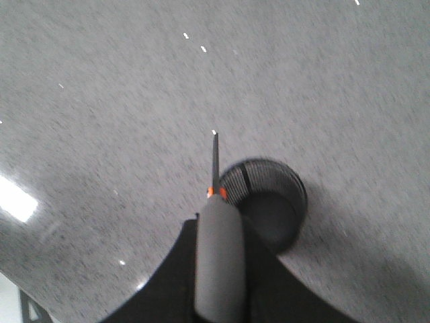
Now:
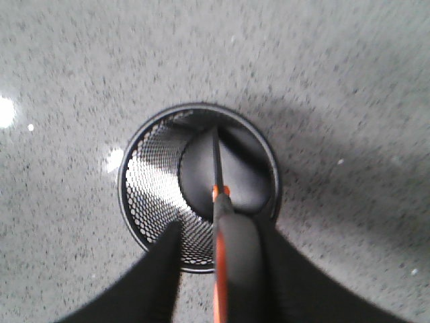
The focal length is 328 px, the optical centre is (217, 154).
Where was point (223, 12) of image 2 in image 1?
[273, 130]
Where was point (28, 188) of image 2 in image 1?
[123, 222]
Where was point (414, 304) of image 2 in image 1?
out of view
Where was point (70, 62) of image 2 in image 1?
[172, 146]
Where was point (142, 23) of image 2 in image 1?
[222, 130]
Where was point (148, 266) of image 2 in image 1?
on the gripper
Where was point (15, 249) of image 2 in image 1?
[101, 267]
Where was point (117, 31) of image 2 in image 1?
[206, 133]
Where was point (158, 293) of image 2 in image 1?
on the gripper
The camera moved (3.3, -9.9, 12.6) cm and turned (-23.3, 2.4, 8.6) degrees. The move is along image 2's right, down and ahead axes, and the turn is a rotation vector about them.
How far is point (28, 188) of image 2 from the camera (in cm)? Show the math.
Same point in image 1: (123, 222)
Lens distortion: small
Corrected for the turn = (123, 222) rotated by (23.3, -2.4, -8.6) degrees = (110, 102)
Disparity in y = 102 − 188 = -86 px
Pixels from centre = 102 − 154 = -52 px
Depth = (focal length × move down − pixels from centre × move ahead) ÷ disparity = (328 × (-9.9) − (-52) × 12.6) ÷ (-86) = (-3247.2 − (-655.2)) ÷ (-86) = -2592 ÷ (-86) = 30.1 cm
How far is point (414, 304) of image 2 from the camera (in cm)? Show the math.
Same point in image 1: out of view, so can't triangulate
Depth ≈ 23.9 cm
